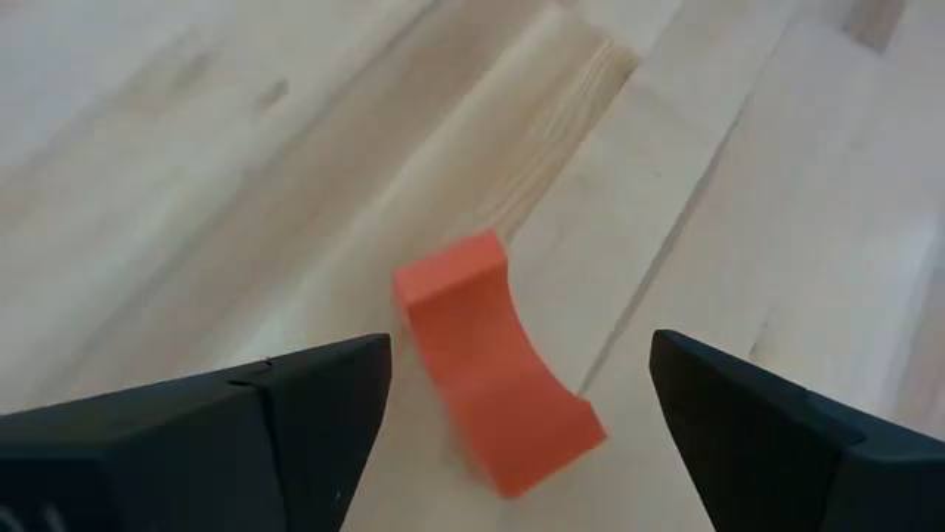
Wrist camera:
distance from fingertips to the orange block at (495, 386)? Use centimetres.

2.2 centimetres

